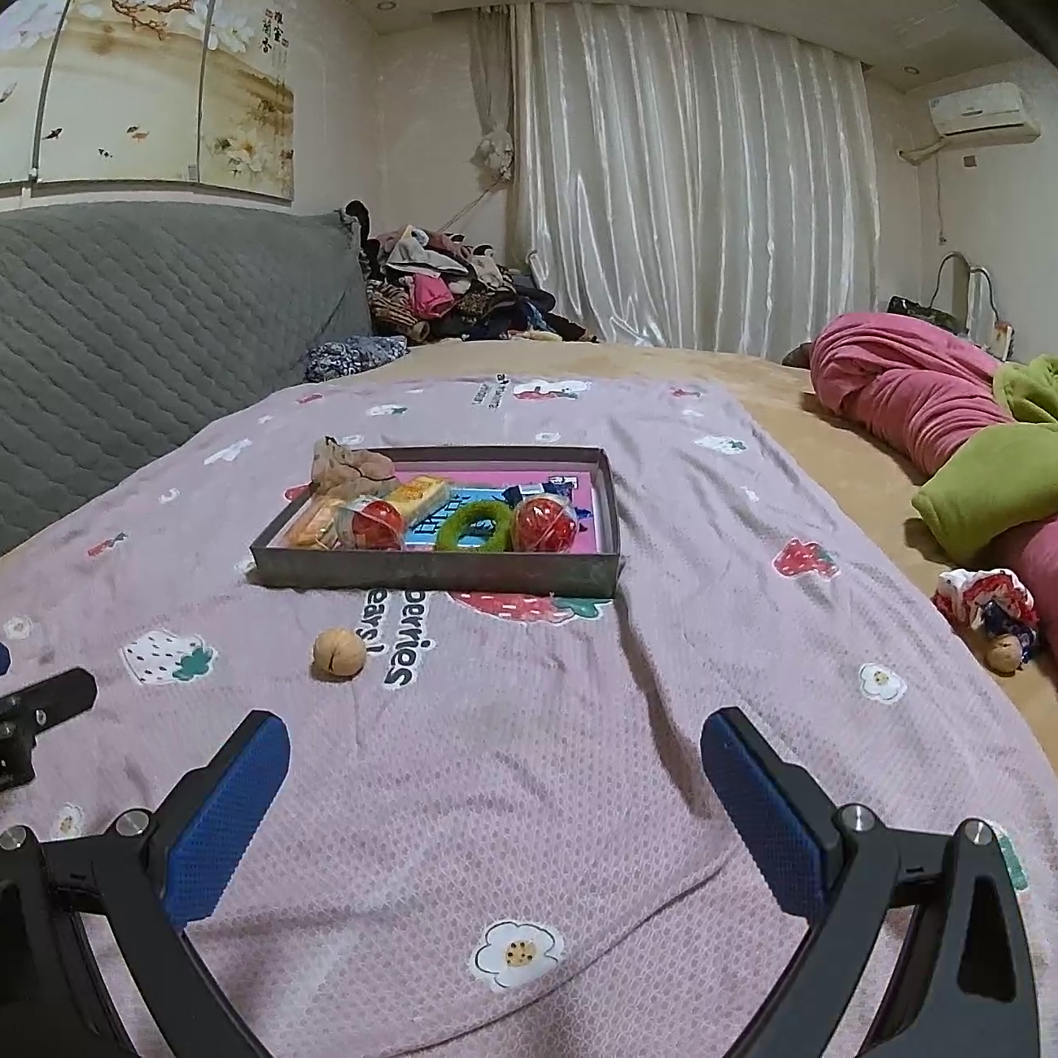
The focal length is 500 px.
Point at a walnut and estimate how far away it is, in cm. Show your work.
Location: (337, 653)
Edges: (339, 628), (339, 678)
Apparent span = 678 - 628 = 50 px
True span ≈ 3.0 cm
Depth = focal length × true span / apparent span = 500 × 3.0 / 50 = 30.0 cm
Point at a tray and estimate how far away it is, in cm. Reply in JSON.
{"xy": [439, 569], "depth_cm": 37.4}
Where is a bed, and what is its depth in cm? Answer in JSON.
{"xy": [828, 456], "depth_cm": 61.6}
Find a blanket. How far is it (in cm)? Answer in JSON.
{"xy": [584, 772], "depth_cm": 22.1}
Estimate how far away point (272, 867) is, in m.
0.172
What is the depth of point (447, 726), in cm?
25.1
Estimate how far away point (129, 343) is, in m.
0.682
